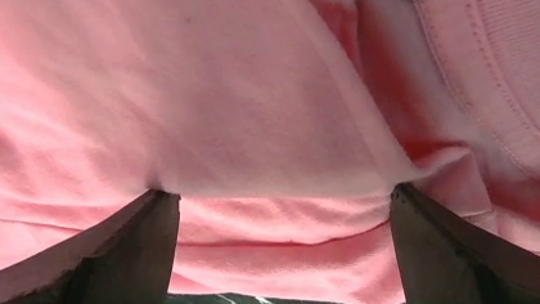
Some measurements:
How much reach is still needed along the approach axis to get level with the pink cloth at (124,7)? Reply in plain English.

0.7 cm.

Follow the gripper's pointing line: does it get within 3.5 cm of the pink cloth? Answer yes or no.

No

